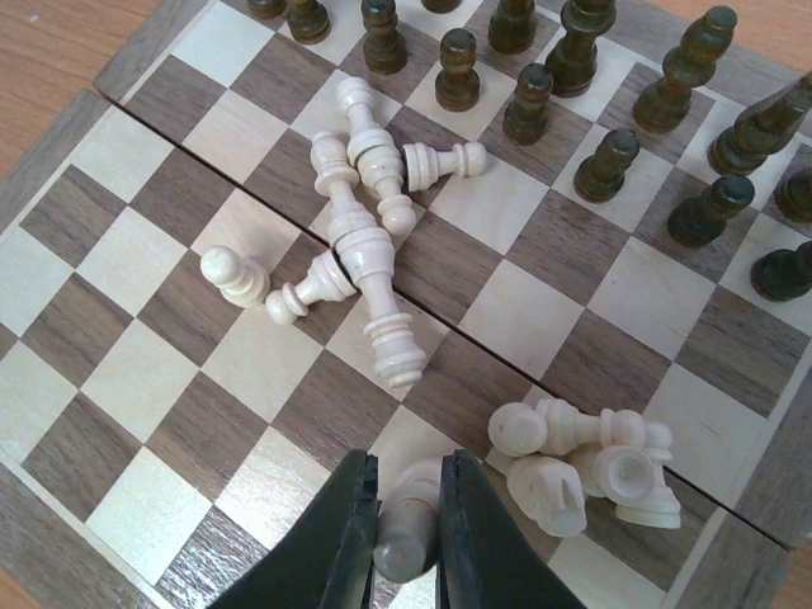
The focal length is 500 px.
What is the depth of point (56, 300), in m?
0.17
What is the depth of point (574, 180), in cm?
16.6
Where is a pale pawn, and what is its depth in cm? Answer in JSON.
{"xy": [244, 282], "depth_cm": 15.5}
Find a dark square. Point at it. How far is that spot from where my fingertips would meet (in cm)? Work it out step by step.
Where the fingertips would meet: pixel (413, 471), depth ≈ 9.6 cm
Dark square: pixel (80, 324), depth ≈ 17.1 cm
Forward = object depth - fingertip depth = 17.1 - 9.6 = 7.5 cm
Right of the fingertips ≈ -11.4 cm
Down from the fingertips ≈ -2.5 cm
Distance = √(forward² + right² + down²) = √(7.5² + (-11.4)² + (-2.5)²) = 13.9 cm
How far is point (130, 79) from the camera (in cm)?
19.2
